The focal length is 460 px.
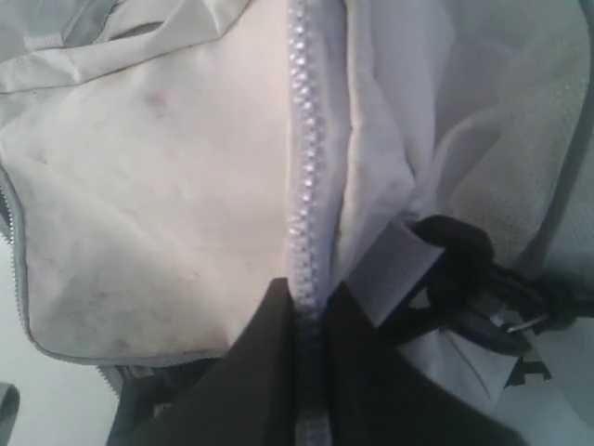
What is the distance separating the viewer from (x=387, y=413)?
62mm

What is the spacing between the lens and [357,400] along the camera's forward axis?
6.6 cm

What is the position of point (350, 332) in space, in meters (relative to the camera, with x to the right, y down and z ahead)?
(0.011, 0.025, 0.089)

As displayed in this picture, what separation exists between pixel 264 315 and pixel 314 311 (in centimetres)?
1.1

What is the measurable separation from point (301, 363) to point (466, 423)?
47mm

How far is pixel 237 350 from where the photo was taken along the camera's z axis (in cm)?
8.4

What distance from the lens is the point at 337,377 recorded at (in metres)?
0.077

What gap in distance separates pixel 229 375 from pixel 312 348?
0.028 meters

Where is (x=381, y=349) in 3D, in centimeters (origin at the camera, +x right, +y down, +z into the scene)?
(1.5, 2.6, 8.2)

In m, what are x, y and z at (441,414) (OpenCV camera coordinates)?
(0.019, 0.028, 0.062)

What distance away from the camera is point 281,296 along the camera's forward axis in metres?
0.105

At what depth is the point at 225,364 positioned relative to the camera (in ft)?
0.262

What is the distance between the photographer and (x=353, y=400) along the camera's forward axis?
6.7cm

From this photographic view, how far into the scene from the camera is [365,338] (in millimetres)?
86

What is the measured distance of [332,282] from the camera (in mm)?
107
